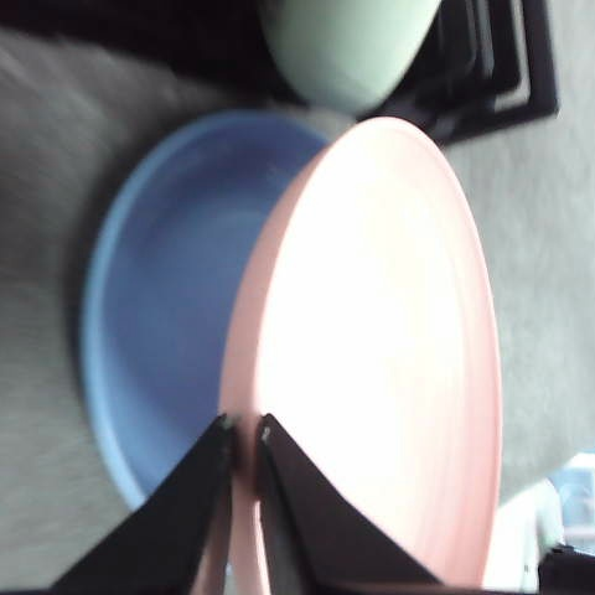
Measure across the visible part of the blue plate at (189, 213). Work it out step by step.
Actual size ~ 15.1 cm
Edge pixels: (103, 458), (243, 112)
Size in the image = sqrt((243 - 103)**2 + (458 - 112)**2) = 373 px
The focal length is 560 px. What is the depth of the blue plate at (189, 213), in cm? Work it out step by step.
Depth = focal length * actual size / size in the image = 560 * 15.1 / 373 = 22.7 cm
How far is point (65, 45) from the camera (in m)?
0.221
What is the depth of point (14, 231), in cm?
20.2
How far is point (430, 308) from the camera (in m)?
0.253
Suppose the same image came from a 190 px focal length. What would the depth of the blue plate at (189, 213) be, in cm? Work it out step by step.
Depth = focal length * actual size / size in the image = 190 * 15.1 / 373 = 7.7 cm
